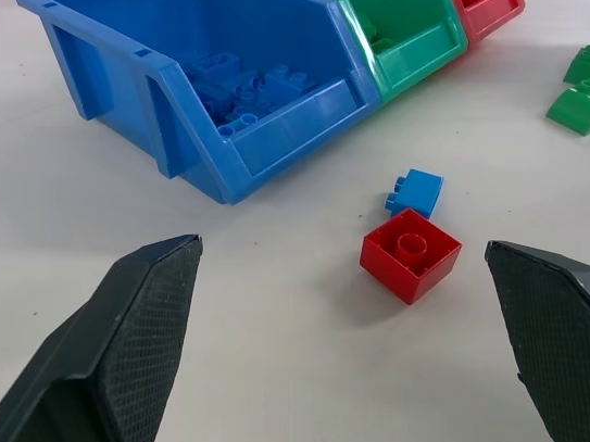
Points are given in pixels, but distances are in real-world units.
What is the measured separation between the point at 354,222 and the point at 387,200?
0.79 inches

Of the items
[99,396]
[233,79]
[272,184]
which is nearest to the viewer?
[99,396]

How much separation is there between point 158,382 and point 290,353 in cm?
9.8

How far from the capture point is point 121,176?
0.256m

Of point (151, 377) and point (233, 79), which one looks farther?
point (233, 79)

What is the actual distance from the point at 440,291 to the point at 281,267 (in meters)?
0.072

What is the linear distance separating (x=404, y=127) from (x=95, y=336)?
0.846 feet

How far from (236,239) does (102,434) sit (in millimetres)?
153

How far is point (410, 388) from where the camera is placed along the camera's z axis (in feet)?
0.509

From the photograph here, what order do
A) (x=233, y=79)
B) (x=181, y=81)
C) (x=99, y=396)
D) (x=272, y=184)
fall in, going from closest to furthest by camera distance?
(x=99, y=396), (x=181, y=81), (x=272, y=184), (x=233, y=79)

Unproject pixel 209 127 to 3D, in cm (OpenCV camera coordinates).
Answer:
(-3.8, -4.2, 19.4)

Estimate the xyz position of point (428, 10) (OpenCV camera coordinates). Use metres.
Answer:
(0.101, -0.160, 0.319)

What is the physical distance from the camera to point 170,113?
211mm

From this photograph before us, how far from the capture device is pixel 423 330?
0.568 ft

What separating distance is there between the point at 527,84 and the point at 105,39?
0.305 m

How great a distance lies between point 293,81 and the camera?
0.266 metres

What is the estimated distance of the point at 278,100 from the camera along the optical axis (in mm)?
276

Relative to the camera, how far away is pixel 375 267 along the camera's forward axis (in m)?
0.190

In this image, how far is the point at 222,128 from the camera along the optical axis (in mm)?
208

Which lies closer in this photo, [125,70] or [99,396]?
[99,396]

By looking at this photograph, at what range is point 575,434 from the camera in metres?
0.068

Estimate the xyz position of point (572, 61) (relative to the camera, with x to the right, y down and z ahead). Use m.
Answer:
(0.243, -0.141, 0.363)

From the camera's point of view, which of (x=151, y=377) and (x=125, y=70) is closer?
(x=151, y=377)
